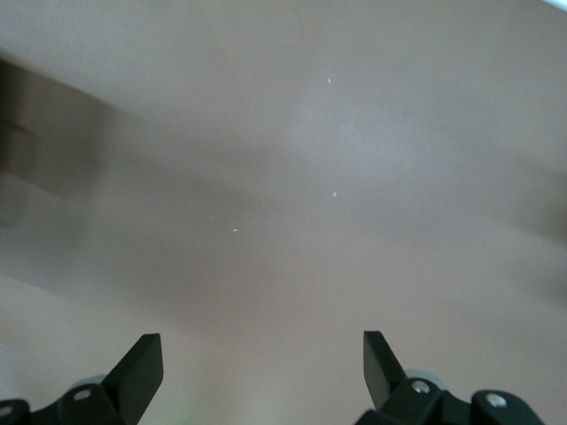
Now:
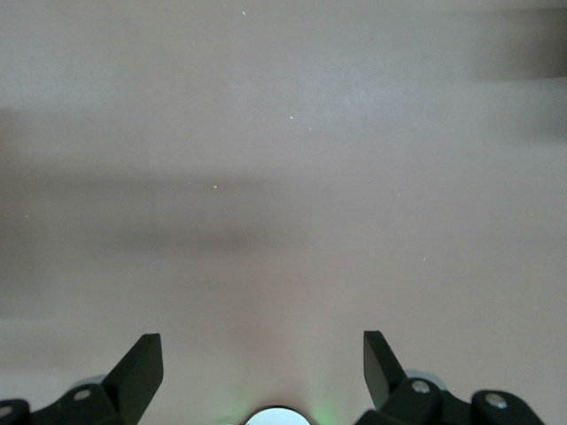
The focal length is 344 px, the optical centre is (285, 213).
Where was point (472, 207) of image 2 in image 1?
[468, 337]
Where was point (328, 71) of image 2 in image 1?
[386, 165]
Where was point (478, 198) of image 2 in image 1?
[477, 331]
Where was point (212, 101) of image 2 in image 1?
[265, 149]
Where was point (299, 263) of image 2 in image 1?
[288, 330]
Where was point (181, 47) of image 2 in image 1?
[255, 87]
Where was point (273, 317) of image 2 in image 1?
[242, 370]
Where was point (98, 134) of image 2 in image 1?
[139, 136]
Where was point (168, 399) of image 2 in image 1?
hidden
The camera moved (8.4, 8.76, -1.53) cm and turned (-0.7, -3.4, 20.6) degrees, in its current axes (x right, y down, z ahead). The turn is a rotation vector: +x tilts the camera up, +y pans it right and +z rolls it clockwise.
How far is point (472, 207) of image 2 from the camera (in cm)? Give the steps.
Match in image 1: (468, 337)
Lens distortion: small
With the camera's turn undone = (468, 337) rotated by (0.7, 3.4, -20.6) degrees = (527, 259)
Shift in x = 527 - 472 = 55 px
Pixels from centre = 527 - 285 = 242 px
Depth = (focal length × move right - pixels from centre × move ahead) / shift = (344 × 8.4 - 242 × (-1.53)) / 55 = (2889.6 - (-370.26)) / 55 = 3259.86 / 55 = 59.3 cm
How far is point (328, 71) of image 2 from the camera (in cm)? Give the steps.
Match in image 1: (386, 165)
Lens distortion: small
With the camera's turn undone = (386, 165) rotated by (0.7, 3.4, -20.6) degrees = (384, 123)
Shift in x = 384 - 328 = 56 px
Pixels from centre = 384 - 285 = 99 px
Depth = (focal length × move right - pixels from centre × move ahead) / shift = (344 × 8.4 - 99 × (-1.53)) / 56 = (2889.6 - (-151.47)) / 56 = 3041.07 / 56 = 54.3 cm
